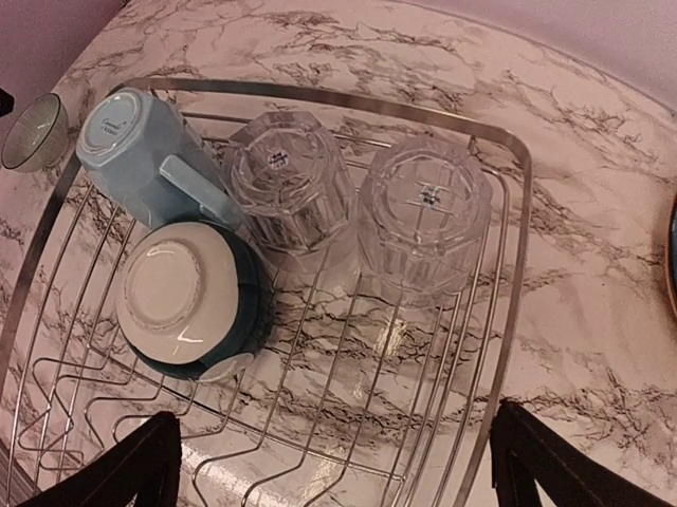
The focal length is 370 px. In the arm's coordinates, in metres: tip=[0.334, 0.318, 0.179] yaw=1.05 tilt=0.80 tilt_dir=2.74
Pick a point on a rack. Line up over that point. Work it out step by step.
Rack: pixel (365, 404)
Where the gripper would land: (360, 398)
Error right in the image ~ 0.003 m
Error up in the image ~ -0.004 m
Image right, in the arm's axes = (cos(yaw), sin(yaw)) = (cos(1.05), sin(1.05)) = (0.498, 0.867)
Image up, in the arm's axes = (-sin(yaw), cos(yaw)) = (-0.867, 0.498)
Move = error right * image right + error up * image up = 0.003 * (0.498, 0.867) + (-0.004) * (-0.867, 0.498) = (0.005, 0.001) m
New position = tip + move = (0.334, 0.318) + (0.005, 0.001) = (0.339, 0.319) m
Distance to move = sqrt(0.005**2 + 0.001**2) = 0.005 m
Lined up before moving (within 0.02 m)? 0.005 < 0.02, so yes
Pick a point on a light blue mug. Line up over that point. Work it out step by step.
Light blue mug: pixel (140, 150)
Where the gripper would land: (360, 398)
Error right in the image ~ -0.117 m
Error up in the image ~ 0.139 m
Image right, in the arm's axes = (cos(yaw), sin(yaw)) = (cos(1.05), sin(1.05)) = (0.498, 0.867)
Image up, in the arm's axes = (-sin(yaw), cos(yaw)) = (-0.867, 0.498)
Move = error right * image right + error up * image up = -0.117 * (0.498, 0.867) + 0.139 * (-0.867, 0.498) = (-0.179, -0.032) m
New position = tip + move = (0.334, 0.318) + (-0.179, -0.032) = (0.155, 0.286) m
Distance to move = sqrt((-0.179)**2 + (-0.032)**2) = 0.182 m
Lined up before moving (within 0.02 m)? 0.182 >= 0.02, so no
